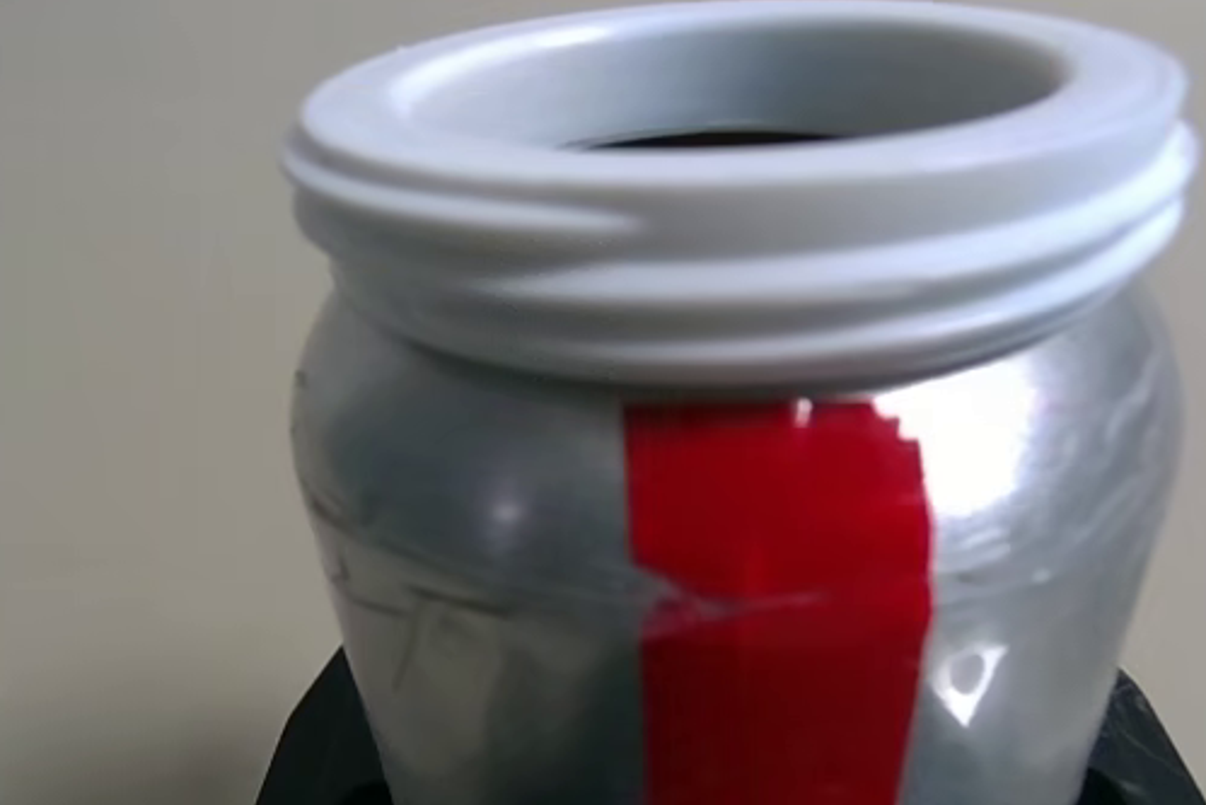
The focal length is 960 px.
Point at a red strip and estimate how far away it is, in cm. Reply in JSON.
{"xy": [781, 516], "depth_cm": 5.5}
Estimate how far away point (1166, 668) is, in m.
0.186
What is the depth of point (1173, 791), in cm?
8.0
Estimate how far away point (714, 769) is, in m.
0.060
